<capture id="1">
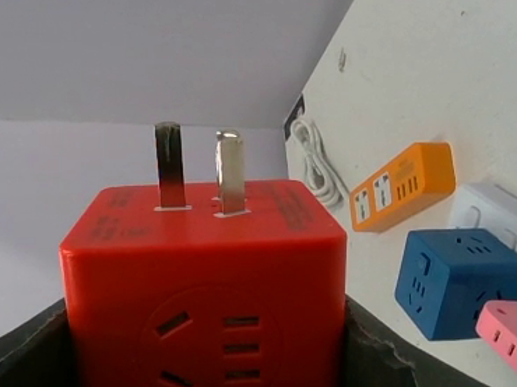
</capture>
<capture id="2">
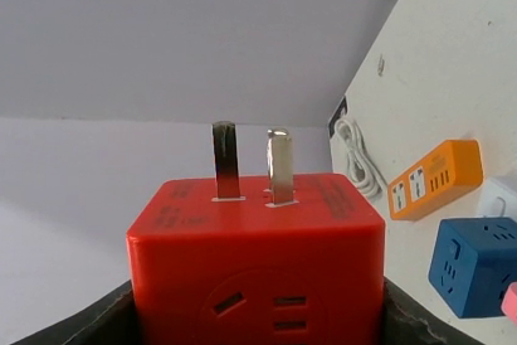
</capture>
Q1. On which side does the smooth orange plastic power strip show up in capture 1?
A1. right

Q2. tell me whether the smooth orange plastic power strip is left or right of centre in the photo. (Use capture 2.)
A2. right

